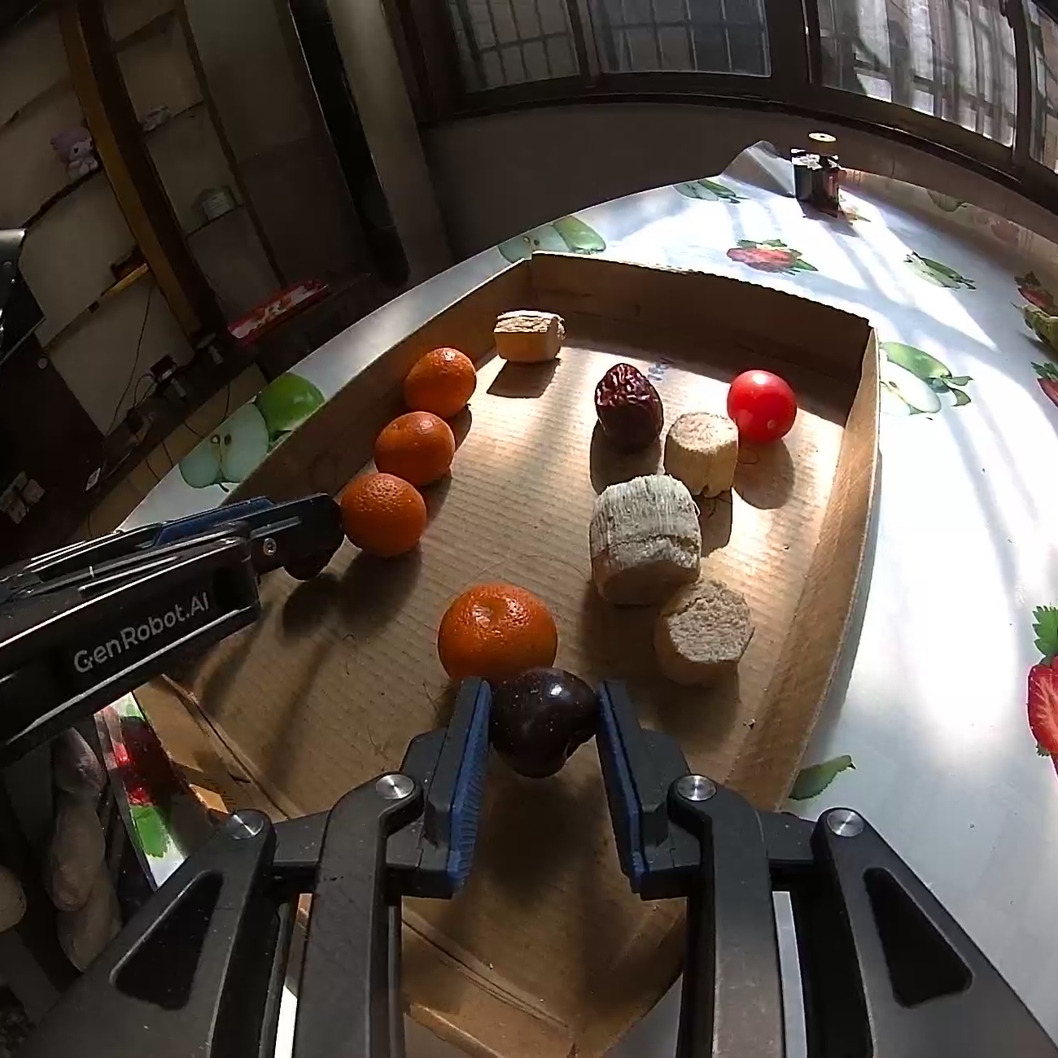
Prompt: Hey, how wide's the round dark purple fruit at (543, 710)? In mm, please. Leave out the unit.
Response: 25

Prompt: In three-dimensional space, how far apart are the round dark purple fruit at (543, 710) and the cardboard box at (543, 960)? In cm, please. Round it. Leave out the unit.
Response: 7

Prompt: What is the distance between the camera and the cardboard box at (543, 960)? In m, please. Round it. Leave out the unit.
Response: 0.10

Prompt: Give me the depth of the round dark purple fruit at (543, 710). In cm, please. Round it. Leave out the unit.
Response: 11

